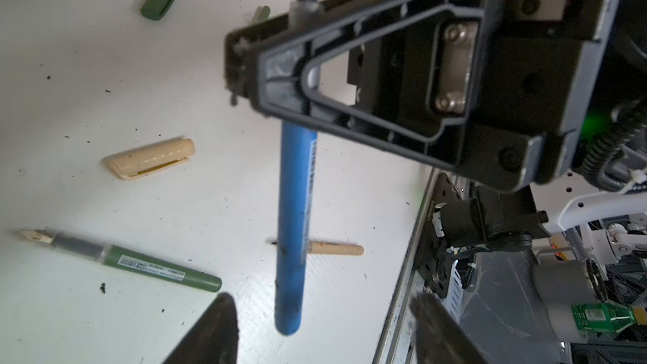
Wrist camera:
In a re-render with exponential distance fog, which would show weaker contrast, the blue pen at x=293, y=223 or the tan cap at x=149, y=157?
the tan cap
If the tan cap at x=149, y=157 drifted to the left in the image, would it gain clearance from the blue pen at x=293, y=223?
yes
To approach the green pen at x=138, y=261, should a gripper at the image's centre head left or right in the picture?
left
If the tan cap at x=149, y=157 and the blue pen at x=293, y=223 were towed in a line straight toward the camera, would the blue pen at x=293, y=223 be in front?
yes
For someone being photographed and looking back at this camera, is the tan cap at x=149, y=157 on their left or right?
right
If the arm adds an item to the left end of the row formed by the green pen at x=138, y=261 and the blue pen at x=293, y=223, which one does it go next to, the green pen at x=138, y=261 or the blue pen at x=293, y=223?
the green pen
